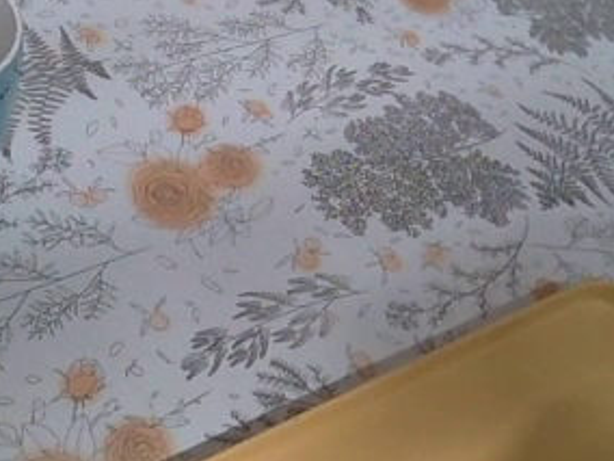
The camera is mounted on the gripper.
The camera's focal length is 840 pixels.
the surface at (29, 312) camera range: 36.4 cm
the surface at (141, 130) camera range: 45.2 cm
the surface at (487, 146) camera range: 54.2 cm
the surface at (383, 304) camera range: 43.7 cm
